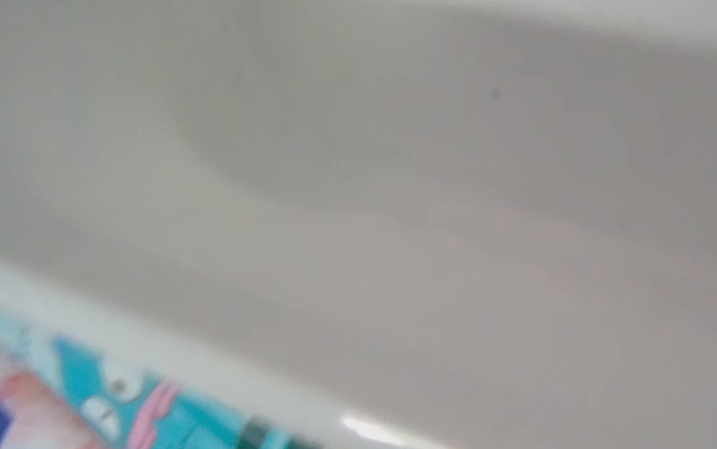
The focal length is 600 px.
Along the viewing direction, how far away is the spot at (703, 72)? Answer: It's 8.4 centimetres away.
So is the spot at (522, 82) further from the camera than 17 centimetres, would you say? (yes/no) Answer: No
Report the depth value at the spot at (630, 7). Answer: Maybe 8.8 centimetres.
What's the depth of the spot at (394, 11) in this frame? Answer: Close to 10.6 centimetres.
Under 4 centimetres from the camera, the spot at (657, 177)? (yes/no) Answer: No
